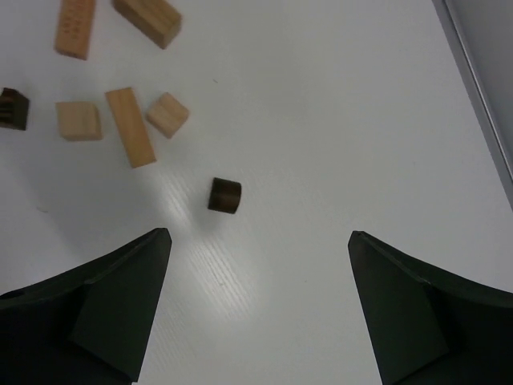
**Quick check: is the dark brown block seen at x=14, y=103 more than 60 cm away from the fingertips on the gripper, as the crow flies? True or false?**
false

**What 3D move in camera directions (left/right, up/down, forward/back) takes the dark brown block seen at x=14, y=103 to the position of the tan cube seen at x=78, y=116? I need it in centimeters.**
right 4.6 cm, down 0.7 cm, forward 1.4 cm

